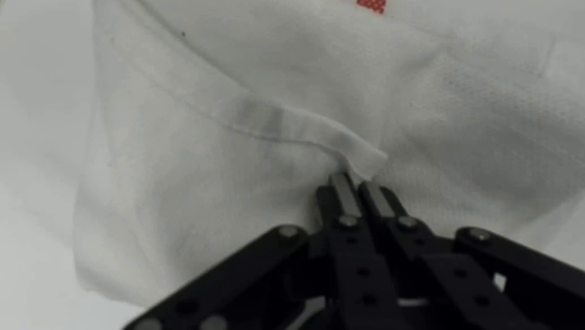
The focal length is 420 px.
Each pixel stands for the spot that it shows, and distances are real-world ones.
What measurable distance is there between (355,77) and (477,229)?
0.226ft

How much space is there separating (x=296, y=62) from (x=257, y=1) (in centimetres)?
2.7

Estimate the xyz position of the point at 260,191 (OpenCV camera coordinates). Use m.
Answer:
(-0.013, 0.011, 0.168)

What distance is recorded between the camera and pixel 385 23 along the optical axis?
15.7cm

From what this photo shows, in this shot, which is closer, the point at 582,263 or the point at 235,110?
the point at 235,110

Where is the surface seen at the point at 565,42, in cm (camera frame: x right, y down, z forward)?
(10.3, -4.6, 16.2)

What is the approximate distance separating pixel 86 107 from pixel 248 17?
0.087 meters

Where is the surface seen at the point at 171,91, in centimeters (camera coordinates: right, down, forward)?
(-4.7, -2.9, 16.1)

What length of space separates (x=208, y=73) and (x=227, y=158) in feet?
0.111

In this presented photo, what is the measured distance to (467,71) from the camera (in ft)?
0.513

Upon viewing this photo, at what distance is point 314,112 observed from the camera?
166 mm

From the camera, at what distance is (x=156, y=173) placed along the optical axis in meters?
0.167

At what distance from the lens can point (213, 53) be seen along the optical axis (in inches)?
6.38

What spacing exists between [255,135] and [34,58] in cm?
10.5

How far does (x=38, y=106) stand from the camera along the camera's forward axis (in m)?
0.184

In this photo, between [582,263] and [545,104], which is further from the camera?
[582,263]

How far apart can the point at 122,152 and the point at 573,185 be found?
0.176 metres

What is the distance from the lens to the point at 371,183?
166 millimetres

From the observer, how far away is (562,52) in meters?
0.163

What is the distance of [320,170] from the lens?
16.8 centimetres
